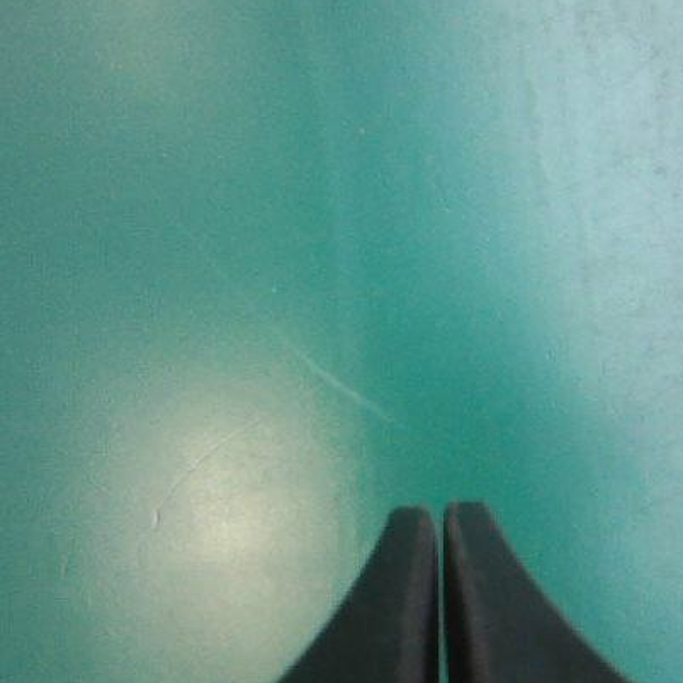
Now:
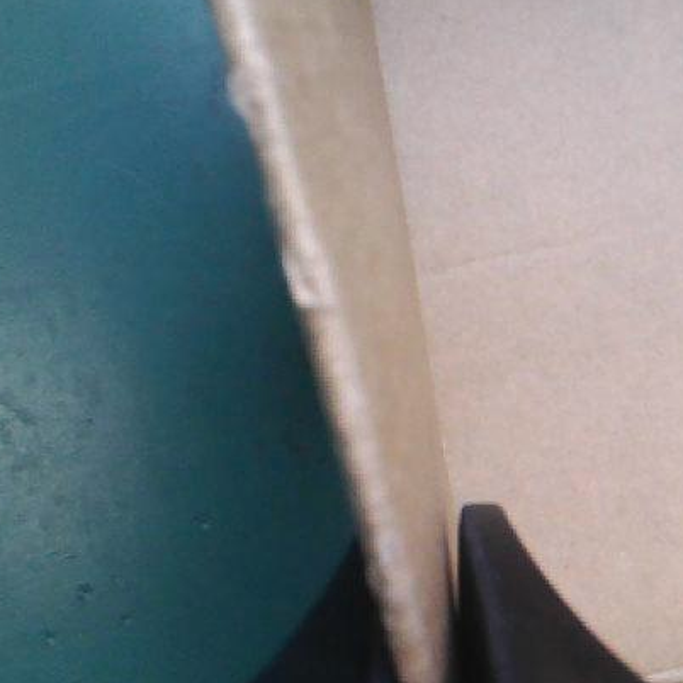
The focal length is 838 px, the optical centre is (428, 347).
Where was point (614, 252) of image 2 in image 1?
out of view
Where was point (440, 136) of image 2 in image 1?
out of view
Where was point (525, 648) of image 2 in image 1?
on the gripper
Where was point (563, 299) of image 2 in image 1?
out of view
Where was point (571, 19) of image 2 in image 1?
out of view
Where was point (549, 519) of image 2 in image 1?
out of view
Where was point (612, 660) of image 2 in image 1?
on the gripper
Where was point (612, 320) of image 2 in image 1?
out of view
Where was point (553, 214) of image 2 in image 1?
out of view
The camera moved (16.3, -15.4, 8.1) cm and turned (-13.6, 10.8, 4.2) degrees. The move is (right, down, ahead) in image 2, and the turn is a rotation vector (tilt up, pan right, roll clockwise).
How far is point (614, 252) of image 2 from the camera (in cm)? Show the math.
Match in image 1: out of view, so can't triangulate
Estimated depth ≈ 17.4 cm
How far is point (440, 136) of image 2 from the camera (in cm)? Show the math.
Match in image 1: out of view, so can't triangulate
Estimated depth ≈ 16.8 cm
